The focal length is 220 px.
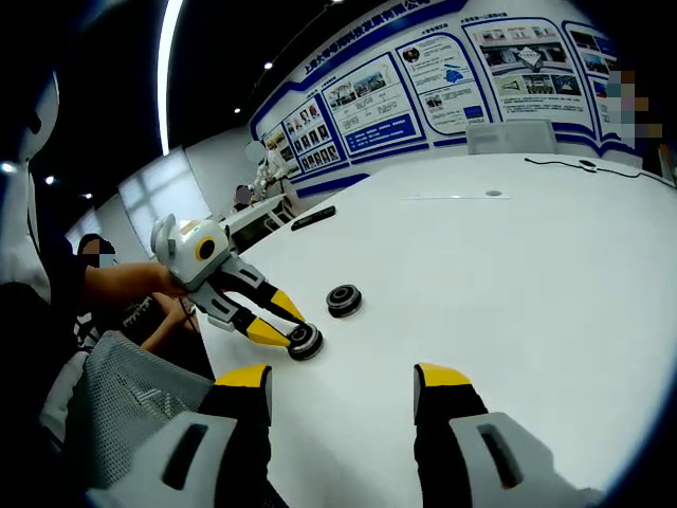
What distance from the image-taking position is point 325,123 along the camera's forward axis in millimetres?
2556

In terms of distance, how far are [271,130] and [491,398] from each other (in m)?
4.233

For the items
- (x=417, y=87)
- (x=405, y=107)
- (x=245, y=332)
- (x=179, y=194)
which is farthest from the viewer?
(x=179, y=194)

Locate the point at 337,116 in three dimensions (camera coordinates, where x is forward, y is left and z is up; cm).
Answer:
(238.1, 6.2, 181.6)

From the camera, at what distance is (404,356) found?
0.614ft

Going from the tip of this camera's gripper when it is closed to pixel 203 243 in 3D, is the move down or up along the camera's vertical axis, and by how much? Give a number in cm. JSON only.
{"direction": "up", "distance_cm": 8.1}

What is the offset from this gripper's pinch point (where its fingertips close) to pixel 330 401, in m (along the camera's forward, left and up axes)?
(0.045, 0.015, -0.061)

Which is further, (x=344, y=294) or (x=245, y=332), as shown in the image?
(x=344, y=294)

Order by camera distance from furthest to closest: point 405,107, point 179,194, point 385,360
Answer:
point 179,194
point 405,107
point 385,360

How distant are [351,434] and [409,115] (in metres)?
2.451

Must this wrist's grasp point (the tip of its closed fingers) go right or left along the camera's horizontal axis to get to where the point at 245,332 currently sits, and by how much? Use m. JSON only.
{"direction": "left", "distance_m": 0.107}

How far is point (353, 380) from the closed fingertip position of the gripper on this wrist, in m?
0.074

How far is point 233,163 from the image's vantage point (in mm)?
3752

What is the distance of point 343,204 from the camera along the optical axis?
30.06 inches

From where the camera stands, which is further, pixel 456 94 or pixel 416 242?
pixel 456 94

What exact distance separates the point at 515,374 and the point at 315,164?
3450 mm

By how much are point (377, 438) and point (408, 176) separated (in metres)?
0.861

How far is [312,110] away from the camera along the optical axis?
2540 millimetres

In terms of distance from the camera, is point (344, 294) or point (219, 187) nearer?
point (344, 294)

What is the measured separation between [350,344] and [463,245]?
0.713 feet

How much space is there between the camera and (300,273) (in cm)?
42.0

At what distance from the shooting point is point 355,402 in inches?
6.40

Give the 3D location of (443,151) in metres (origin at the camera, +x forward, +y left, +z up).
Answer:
(1.889, -1.010, 1.106)

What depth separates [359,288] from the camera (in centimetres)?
30.8

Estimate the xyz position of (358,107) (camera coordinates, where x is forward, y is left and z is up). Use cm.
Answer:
(213.0, -17.4, 177.9)

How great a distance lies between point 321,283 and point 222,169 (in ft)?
14.460

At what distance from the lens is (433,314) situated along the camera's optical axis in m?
0.215
